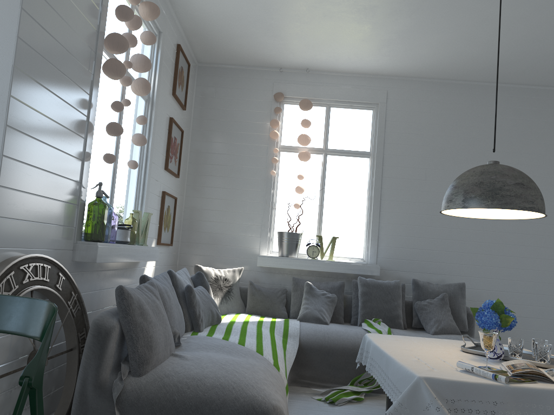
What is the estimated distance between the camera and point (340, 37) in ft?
17.3

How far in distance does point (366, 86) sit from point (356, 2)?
1804 millimetres

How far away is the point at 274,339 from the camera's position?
4.28 metres

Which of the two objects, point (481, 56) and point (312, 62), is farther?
point (312, 62)

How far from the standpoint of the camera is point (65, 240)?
3.02 meters

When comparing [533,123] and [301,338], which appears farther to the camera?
[533,123]

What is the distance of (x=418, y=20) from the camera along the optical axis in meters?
4.78

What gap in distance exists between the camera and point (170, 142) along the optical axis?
520 cm

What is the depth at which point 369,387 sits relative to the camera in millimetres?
4425

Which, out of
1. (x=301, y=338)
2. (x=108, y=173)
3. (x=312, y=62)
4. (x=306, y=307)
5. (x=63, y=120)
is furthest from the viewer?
(x=312, y=62)

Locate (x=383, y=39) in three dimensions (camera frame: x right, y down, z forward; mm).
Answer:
(1161, -1935, 5238)

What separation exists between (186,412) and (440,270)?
4378 millimetres

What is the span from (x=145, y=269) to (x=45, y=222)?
206 centimetres

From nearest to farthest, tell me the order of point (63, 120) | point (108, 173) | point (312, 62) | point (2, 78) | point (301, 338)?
point (2, 78) < point (63, 120) < point (108, 173) < point (301, 338) < point (312, 62)

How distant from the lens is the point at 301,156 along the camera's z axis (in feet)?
19.8

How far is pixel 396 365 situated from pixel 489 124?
4.59 meters

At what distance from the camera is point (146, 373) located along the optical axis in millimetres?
2656

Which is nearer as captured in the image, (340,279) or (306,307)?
(306,307)

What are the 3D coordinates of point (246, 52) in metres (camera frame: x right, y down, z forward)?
(-0.37, -2.01, 5.88)

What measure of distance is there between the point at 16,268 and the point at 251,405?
1.38 meters

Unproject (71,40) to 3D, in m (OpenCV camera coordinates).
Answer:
(-1.24, -1.06, 2.90)

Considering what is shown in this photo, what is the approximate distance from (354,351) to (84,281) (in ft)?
8.52

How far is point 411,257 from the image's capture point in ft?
19.9
